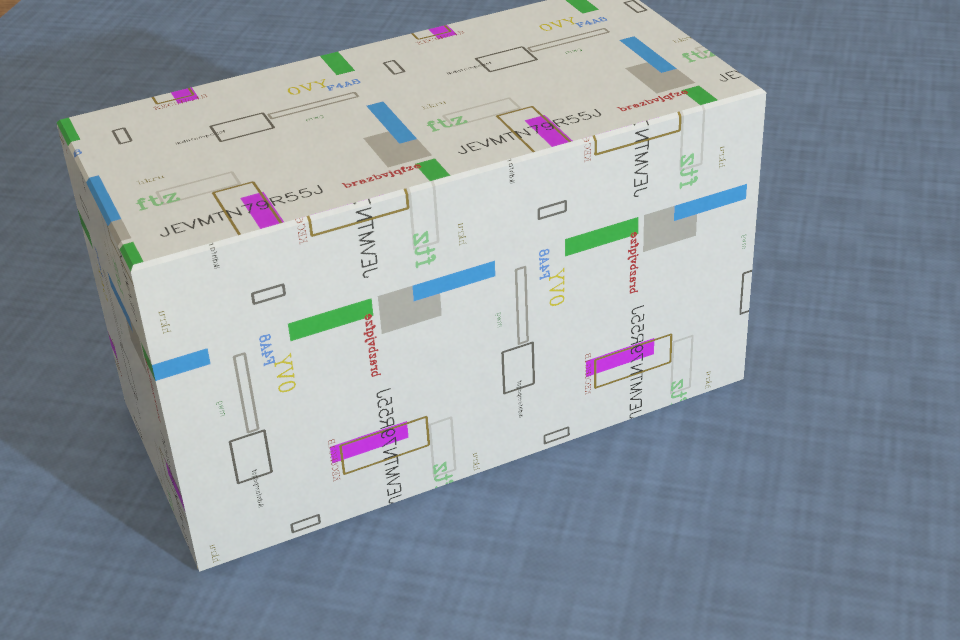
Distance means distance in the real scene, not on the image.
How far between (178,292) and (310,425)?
45mm

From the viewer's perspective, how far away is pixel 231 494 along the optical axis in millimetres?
298

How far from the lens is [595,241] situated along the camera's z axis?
30.4 cm

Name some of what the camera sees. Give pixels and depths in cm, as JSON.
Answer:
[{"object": "box", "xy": [417, 258], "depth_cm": 28.6}]

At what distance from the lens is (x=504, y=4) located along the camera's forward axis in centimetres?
52.3

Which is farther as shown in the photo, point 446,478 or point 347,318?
point 446,478

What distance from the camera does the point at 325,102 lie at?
306 mm

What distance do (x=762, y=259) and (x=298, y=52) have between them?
0.628ft

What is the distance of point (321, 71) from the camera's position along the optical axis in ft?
1.041

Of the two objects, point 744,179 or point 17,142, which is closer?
point 744,179

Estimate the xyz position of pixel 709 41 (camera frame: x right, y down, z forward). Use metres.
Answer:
(0.077, -0.093, 0.492)

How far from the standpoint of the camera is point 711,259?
322mm

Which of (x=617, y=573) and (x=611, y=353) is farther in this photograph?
(x=611, y=353)

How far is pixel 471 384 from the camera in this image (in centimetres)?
31.1

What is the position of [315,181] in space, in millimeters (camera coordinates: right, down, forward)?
(-31, -26, 281)

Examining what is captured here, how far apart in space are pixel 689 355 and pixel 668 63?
0.220ft

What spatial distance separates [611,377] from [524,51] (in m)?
0.075

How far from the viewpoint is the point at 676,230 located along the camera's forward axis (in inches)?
12.30
